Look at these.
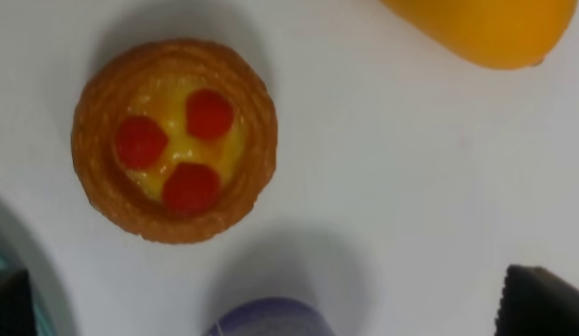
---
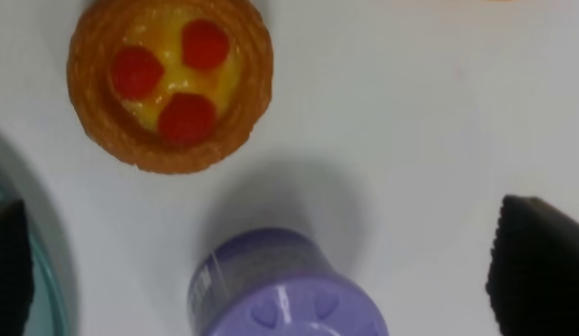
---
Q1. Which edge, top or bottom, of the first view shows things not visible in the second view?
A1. Top.

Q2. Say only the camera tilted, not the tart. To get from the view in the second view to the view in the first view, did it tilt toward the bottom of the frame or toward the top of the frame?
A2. Toward the top of the frame.

